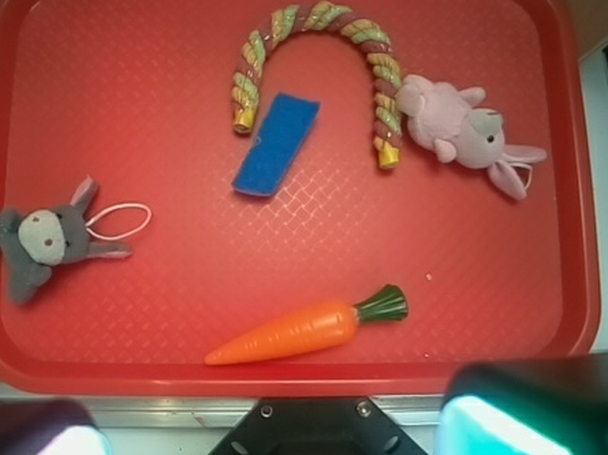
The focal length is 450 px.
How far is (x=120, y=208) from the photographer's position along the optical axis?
29.1 cm

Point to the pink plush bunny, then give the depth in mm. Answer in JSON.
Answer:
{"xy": [465, 131], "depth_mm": 284}

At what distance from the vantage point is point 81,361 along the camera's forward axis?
0.274m

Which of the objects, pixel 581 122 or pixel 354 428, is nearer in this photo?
pixel 354 428

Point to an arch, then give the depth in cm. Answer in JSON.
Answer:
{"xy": [325, 17], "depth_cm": 31.4}

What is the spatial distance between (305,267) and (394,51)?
163mm

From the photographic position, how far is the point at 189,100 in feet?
1.006

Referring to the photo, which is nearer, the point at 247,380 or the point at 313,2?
the point at 247,380

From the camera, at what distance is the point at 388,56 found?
1.008ft

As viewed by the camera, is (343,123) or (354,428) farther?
(343,123)

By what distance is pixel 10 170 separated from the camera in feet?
0.956

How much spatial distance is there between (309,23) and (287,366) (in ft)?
0.748

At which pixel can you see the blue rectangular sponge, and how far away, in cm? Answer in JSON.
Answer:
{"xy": [276, 144], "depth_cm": 28.3}

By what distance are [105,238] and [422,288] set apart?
0.671 feet

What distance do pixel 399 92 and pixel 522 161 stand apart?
91 millimetres

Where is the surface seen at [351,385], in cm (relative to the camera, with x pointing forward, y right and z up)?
(26.7, 2.9, -9.5)

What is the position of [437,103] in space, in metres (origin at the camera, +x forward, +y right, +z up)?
(0.286, 0.082, 0.076)

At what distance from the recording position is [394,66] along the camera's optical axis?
1.001ft

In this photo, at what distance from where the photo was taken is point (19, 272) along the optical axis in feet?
0.839

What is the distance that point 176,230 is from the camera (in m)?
0.291
